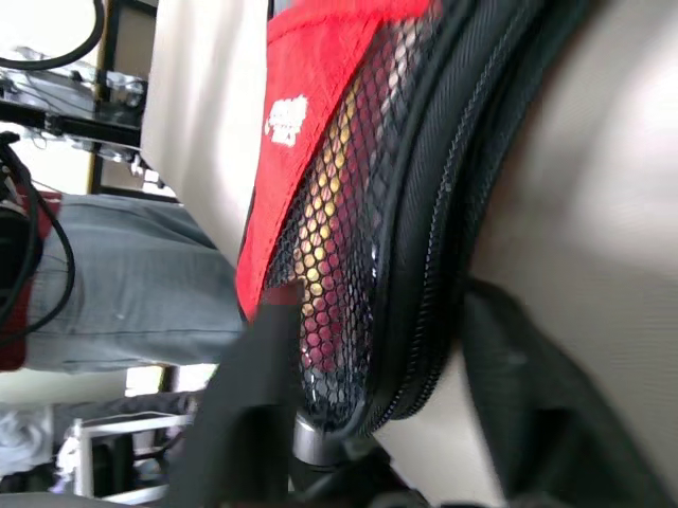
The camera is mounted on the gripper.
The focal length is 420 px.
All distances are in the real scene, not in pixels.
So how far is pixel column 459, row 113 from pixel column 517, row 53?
1.5 cm.

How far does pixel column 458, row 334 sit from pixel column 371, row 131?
4.9 cm.

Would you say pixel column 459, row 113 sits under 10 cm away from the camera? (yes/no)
Yes.

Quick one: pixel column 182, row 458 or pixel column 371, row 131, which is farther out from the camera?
Pixel column 371, row 131.

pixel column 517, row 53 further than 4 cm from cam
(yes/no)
Yes.

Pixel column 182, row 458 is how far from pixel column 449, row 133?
6.9 cm.

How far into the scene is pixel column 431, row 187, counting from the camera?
7.7 cm.

